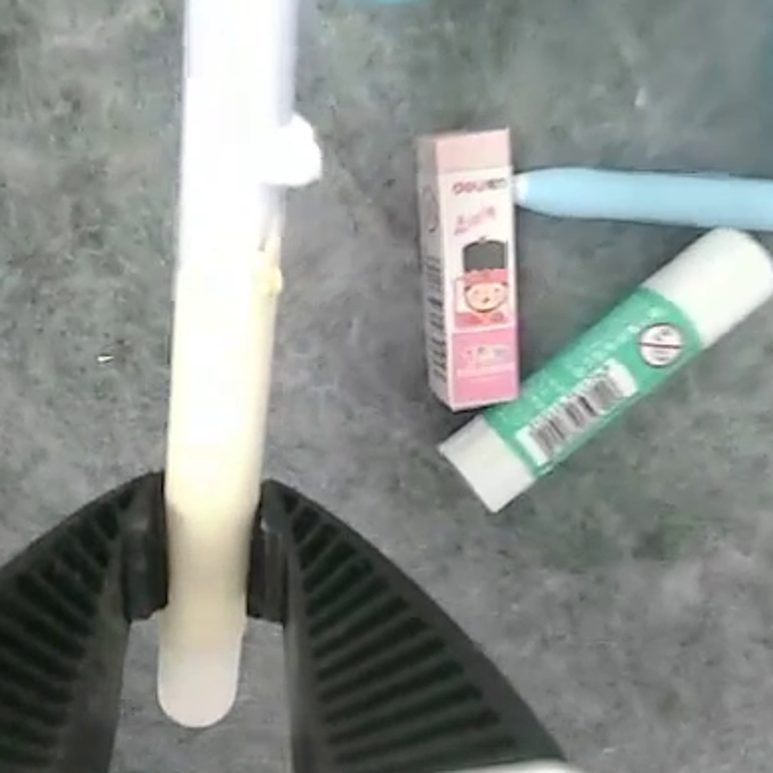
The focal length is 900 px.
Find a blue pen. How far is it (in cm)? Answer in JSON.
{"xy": [566, 194], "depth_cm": 20.2}
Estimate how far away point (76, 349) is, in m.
0.199
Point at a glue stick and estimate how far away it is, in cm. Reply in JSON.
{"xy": [692, 303], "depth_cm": 20.1}
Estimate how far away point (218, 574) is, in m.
0.125
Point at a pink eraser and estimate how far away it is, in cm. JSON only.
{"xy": [465, 166], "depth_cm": 18.9}
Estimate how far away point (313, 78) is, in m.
0.198
